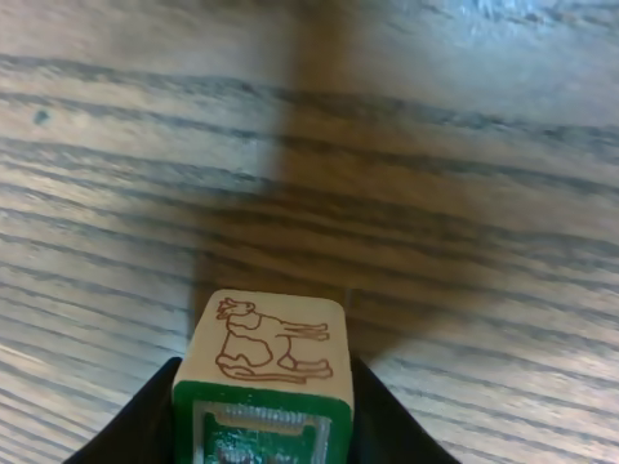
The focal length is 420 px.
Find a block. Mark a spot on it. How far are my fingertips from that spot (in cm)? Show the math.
Where the fingertips would meet: at (254, 381), depth ≈ 9.5 cm
Block: at (263, 395), depth ≈ 7.0 cm
Ahead = object depth − fingertip depth = 7.0 − 9.5 = -2.5 cm
Right of the fingertips ≈ 0.2 cm
Down from the fingertips ≈ -0.7 cm
Straight-line distance = √(ahead² + right² + down²) = √((-2.5)² + 0.2² + (-0.7)²) = 2.6 cm
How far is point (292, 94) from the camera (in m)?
0.079
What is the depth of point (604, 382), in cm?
9.0
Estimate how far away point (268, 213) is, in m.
0.088
